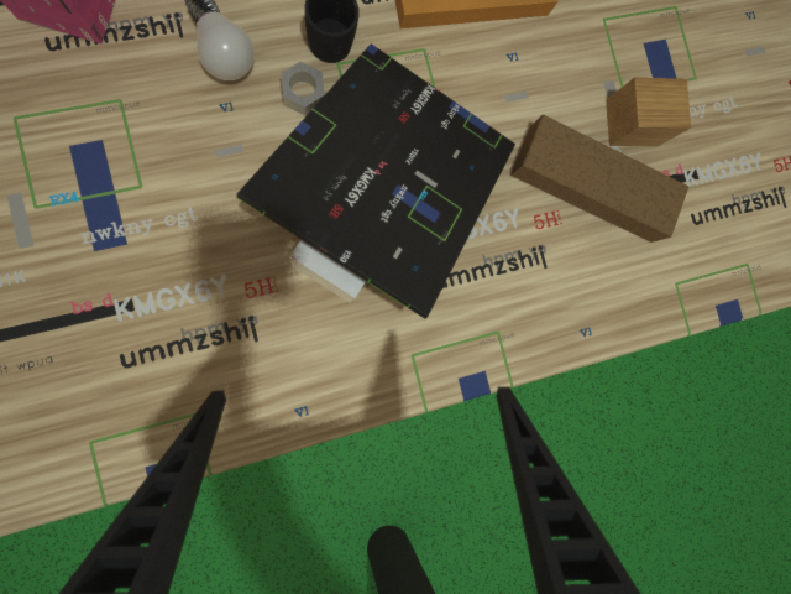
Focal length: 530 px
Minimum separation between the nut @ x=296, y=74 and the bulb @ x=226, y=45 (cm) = 1.8
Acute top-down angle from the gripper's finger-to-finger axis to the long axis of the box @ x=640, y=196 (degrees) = 23
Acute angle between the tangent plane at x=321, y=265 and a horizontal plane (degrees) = 1
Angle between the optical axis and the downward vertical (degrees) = 10
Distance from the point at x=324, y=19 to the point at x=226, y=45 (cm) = 7.3
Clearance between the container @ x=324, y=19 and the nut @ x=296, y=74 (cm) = 1.2
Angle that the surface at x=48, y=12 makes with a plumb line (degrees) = 0
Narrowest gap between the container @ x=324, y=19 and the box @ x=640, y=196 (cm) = 13.0
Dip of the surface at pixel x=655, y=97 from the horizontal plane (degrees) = 0
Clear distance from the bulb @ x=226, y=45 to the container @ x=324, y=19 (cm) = 3.4
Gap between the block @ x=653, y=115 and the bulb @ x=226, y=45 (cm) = 24.3
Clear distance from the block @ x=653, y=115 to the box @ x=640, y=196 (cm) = 1.4
